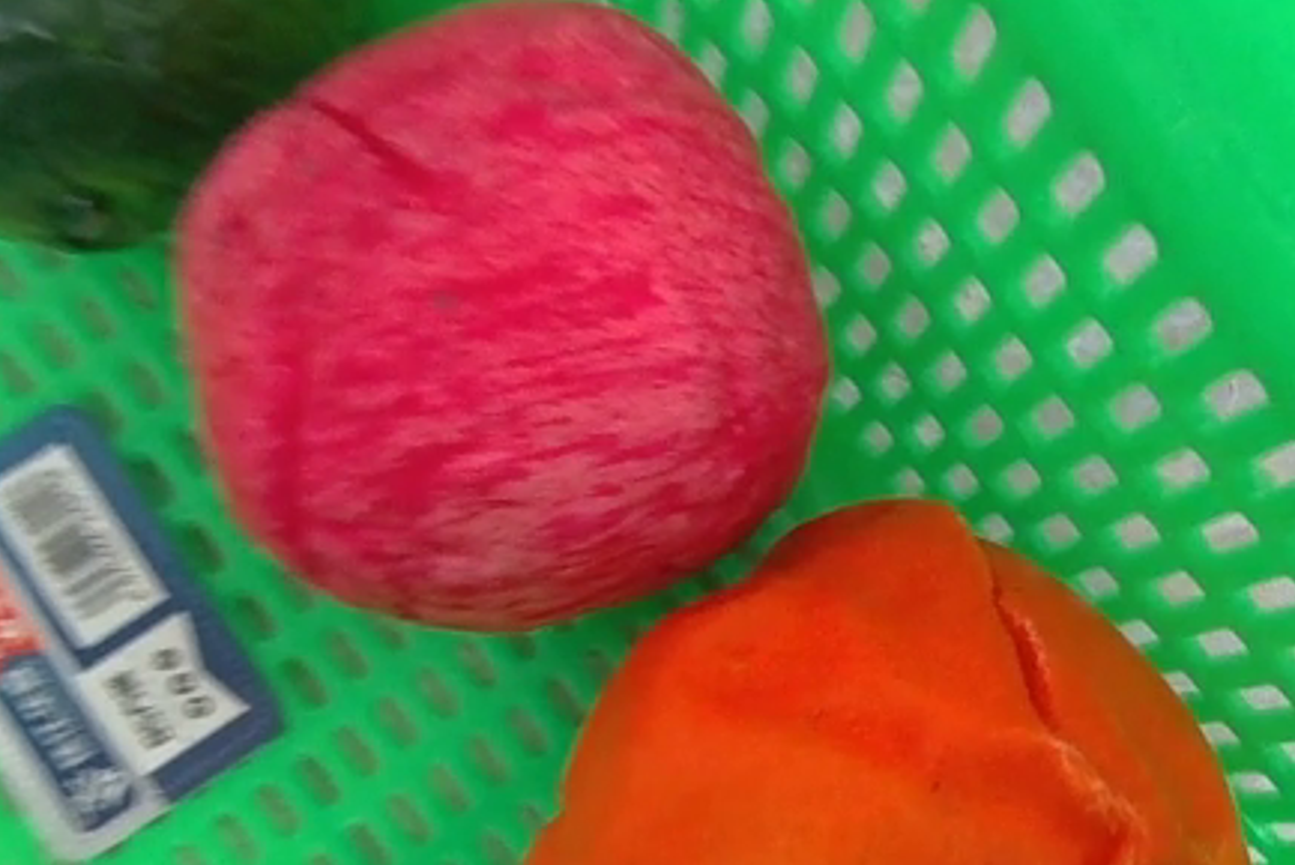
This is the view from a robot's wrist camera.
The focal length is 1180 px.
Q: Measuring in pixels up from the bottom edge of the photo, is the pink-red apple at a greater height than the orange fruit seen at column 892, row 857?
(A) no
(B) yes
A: B
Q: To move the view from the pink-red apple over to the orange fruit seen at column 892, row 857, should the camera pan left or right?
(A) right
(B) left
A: A
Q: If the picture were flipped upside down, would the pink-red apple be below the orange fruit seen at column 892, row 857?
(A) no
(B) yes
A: B
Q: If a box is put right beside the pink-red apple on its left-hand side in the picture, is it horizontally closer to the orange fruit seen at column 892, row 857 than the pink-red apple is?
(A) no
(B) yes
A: A
